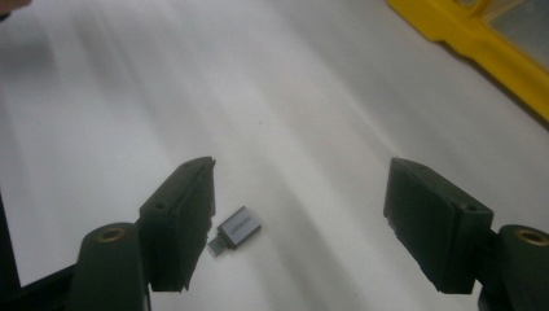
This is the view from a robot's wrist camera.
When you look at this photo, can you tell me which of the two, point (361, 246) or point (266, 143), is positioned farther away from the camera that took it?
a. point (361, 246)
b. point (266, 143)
b
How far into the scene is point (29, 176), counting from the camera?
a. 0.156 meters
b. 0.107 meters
a
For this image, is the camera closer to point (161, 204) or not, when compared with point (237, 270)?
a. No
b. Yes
b
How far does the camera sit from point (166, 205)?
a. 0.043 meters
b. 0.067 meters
b
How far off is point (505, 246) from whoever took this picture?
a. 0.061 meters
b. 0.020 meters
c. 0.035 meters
a
